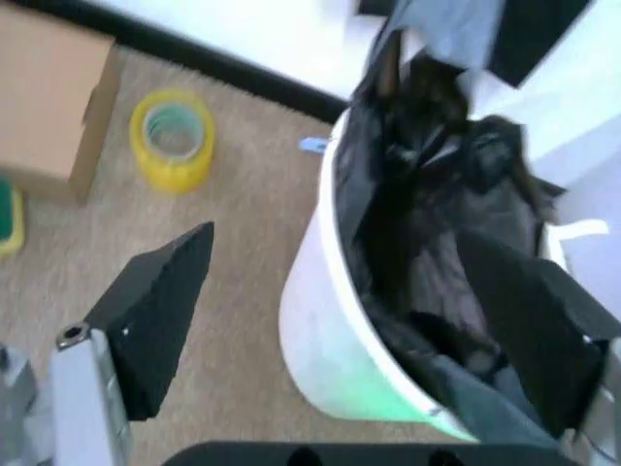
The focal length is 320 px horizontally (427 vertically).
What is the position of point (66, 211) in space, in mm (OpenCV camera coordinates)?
(-343, -25, 436)

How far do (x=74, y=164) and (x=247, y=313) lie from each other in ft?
0.888

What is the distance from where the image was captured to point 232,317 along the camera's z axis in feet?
1.510

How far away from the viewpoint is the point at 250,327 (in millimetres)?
463

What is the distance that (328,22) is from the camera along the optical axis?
1.659 feet

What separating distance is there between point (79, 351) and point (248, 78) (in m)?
0.570

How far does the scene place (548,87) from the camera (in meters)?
0.559

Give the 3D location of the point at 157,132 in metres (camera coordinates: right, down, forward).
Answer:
(-0.248, -0.124, 0.507)

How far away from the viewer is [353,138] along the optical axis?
0.869ft

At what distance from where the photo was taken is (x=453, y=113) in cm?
31.4

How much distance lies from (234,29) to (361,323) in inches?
18.10

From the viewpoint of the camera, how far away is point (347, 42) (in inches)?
20.81

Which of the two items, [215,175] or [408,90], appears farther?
[215,175]

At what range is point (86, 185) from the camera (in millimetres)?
444

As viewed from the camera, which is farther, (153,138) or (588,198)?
(588,198)

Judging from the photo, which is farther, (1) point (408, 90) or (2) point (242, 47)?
(2) point (242, 47)

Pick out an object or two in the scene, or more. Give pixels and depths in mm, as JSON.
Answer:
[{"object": "yellow tape roll", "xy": [174, 138], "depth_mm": 523}]

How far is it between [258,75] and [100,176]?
0.954 feet
